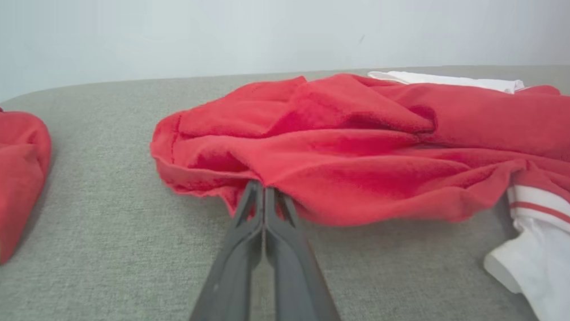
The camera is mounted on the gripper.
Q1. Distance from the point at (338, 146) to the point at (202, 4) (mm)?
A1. 414 mm

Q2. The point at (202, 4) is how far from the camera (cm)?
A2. 46.6 cm

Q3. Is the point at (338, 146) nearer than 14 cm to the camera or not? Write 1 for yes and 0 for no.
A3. 0

